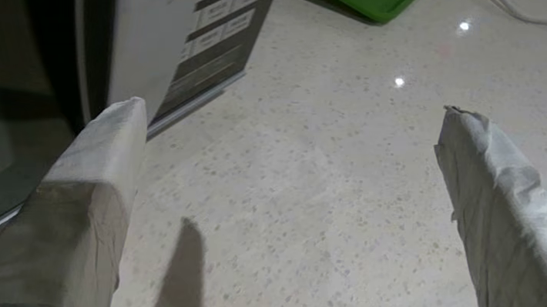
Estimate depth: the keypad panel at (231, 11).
246 millimetres.
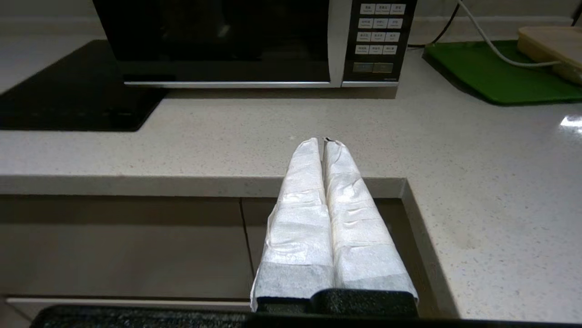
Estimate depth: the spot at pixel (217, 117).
494 millimetres.
